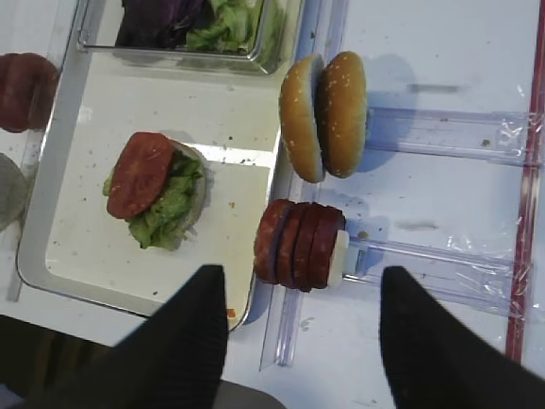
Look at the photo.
### how far left or right do the fingers have to go to be in line with the red strip at x=522, y=264
(Unit: meters) Roughly is fine. Leave out the unit. Positive means right.
0.16

### In this wrist-cam shot, is the tomato slice at x=145, y=159 on the left or the right side of the fingers?
left

### Looking down the gripper's axis, how far ahead of the tips is the red strip at x=522, y=264? (Unit: meters) Roughly is fine. Leave out the unit.
0.18

